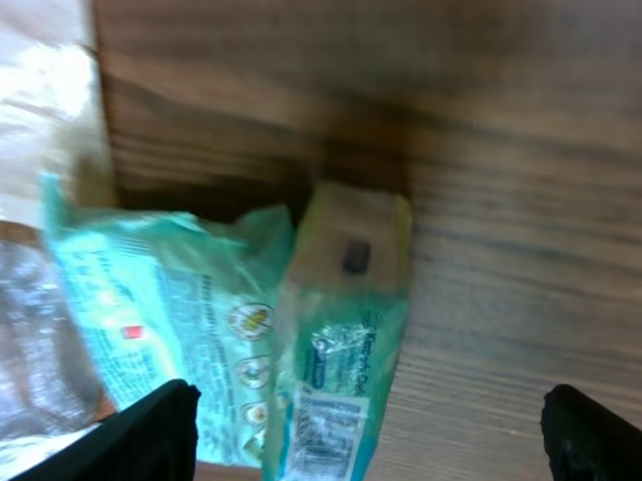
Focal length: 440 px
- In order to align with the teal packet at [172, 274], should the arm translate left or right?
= left
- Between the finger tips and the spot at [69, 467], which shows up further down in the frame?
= the spot at [69, 467]
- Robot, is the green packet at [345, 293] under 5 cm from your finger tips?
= yes
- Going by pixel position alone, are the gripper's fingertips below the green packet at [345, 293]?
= yes
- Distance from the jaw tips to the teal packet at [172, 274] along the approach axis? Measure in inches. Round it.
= 1
